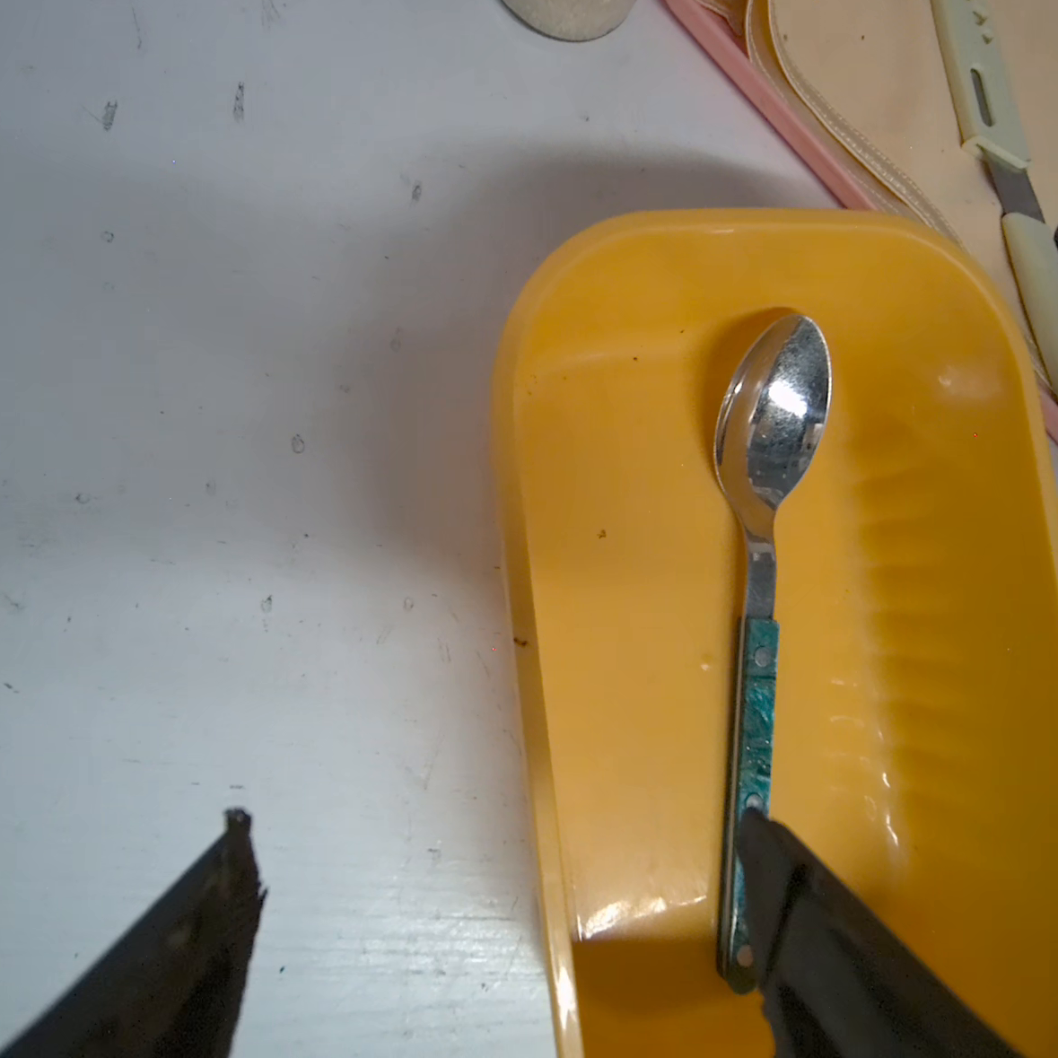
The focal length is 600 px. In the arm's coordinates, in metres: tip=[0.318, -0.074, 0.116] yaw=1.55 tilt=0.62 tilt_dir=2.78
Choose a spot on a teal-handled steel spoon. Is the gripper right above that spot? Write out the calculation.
Teal-handled steel spoon: pixel (756, 690)
Spot straight below the gripper: (422, 708)
Error right in the picture ≈ 0.114 m
Error up in the picture ≈ 0.003 m
Picture right, in the arm's axes = (cos(yaw), sin(yaw)) = (cos(1.55), sin(1.55)) = (0.021, 1.000)
Picture up, in the arm's axes = (-sin(yaw), cos(yaw)) = (-1.000, 0.021)
Move = error right × picture right + error up × picture up = 0.114 × (0.021, 1.000) + 0.003 × (-1.000, 0.021) = (-0.001, 0.114) m
New position = tip + move = (0.318, -0.074) + (-0.001, 0.114) = (0.317, 0.040) m
Distance to move = √((-0.001)² + 0.114²) = 0.114 m
Lined up (within 0.02 m)? 0.114 ≥ 0.02, so no
